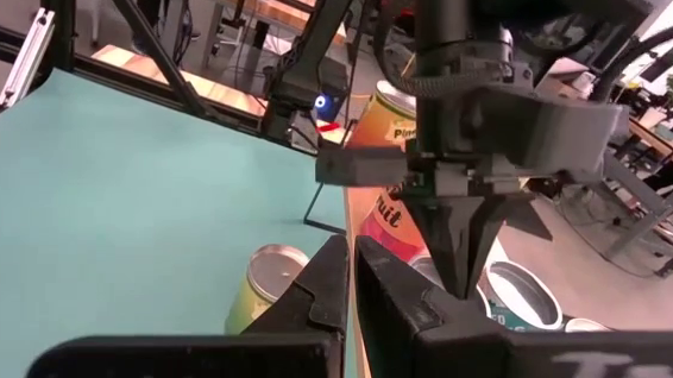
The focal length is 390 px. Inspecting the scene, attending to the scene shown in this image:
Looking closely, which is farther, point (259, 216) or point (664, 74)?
point (664, 74)

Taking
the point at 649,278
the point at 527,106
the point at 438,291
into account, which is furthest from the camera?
the point at 649,278

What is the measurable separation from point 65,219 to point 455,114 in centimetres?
42.2

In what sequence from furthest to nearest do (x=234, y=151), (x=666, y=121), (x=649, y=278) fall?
(x=666, y=121) → (x=649, y=278) → (x=234, y=151)

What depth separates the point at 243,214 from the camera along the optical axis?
53.6 centimetres

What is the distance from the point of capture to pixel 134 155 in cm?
54.1

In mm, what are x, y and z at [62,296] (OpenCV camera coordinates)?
(-257, 101, 350)

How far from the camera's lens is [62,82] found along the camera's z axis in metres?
0.603

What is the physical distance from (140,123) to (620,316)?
2756 millimetres

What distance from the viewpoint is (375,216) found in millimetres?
347

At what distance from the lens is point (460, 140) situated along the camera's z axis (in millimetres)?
218

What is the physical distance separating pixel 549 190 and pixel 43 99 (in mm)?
3716

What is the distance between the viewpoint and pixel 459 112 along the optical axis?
219mm

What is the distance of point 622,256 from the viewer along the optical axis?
302.0 cm

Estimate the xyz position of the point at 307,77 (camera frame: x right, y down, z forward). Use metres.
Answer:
(-0.046, -0.175, 0.612)

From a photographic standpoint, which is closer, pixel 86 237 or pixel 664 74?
pixel 86 237

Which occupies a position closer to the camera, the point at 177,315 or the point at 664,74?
the point at 177,315

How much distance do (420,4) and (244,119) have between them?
530 millimetres

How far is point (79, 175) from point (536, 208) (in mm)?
3267

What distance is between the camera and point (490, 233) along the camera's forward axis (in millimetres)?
246

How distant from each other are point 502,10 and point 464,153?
7.6 centimetres

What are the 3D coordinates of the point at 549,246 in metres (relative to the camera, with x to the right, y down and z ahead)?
(1.452, 0.393, 2.674)

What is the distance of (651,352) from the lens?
36 millimetres
